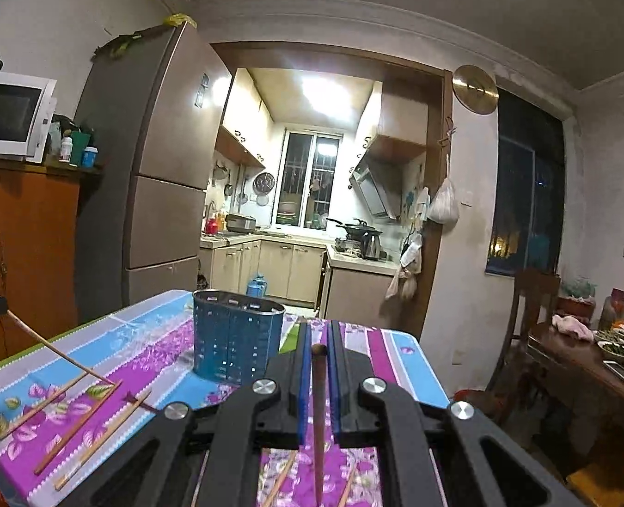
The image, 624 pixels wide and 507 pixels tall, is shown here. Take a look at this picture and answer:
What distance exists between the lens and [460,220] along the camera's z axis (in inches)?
58.37

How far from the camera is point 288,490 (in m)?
0.227

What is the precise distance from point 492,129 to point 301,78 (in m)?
1.716

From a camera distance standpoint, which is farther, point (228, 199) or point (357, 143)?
point (228, 199)

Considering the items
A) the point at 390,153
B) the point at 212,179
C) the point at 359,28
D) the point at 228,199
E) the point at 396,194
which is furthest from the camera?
the point at 228,199

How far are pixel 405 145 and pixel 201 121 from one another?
4.459 feet

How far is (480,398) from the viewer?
1407 millimetres

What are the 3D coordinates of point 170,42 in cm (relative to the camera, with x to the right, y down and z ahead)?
(-58.5, -87.3, 81.5)

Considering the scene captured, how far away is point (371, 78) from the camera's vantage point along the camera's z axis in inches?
65.37

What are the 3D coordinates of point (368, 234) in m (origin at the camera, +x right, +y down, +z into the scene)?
(0.440, -0.150, 2.201)

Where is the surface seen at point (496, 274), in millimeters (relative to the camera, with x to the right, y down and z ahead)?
(1158, 125, 1515)

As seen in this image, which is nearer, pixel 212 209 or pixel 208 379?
pixel 208 379

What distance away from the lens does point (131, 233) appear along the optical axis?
0.888 m

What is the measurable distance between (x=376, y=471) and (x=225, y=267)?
2.019 meters

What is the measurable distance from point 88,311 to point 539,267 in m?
2.751

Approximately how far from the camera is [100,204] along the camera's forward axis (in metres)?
0.894

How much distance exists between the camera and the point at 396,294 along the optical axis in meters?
1.782

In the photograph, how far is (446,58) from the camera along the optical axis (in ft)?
4.516

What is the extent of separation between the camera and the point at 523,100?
1.476 m

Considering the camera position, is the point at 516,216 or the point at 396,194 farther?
the point at 396,194

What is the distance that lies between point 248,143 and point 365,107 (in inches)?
49.22

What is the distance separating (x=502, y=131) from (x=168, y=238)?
2109 millimetres

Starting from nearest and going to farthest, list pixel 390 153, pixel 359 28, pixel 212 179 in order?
pixel 359 28
pixel 390 153
pixel 212 179
